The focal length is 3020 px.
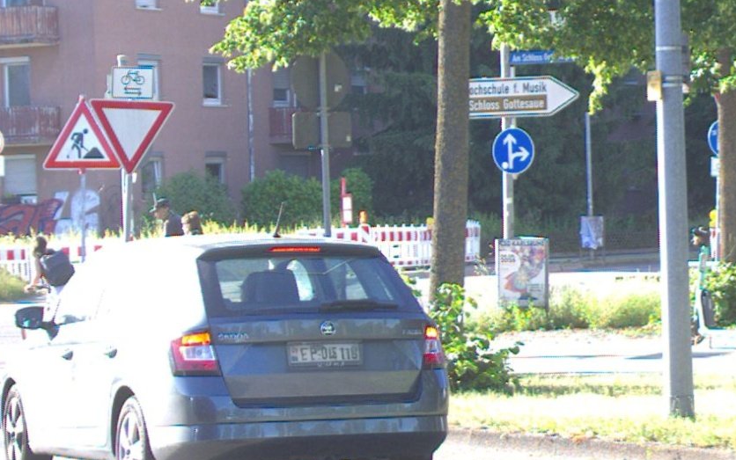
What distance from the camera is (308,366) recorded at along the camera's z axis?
49.9 ft

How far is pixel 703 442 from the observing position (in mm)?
18202

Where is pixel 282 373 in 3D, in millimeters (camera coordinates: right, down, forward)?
(-431, 715, 15174)

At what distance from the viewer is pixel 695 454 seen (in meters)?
18.3

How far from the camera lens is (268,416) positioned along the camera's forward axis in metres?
15.1

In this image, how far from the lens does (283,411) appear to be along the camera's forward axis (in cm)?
1512

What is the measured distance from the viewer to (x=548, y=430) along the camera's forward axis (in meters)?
19.7

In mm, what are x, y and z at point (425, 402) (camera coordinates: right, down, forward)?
(296, 877, 15398)

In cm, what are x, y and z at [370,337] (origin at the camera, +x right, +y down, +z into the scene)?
(1, 54, 1530)

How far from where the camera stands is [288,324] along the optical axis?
15.2 metres

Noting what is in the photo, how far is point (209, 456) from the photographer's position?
15.4m

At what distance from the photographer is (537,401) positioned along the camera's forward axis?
70.6 ft
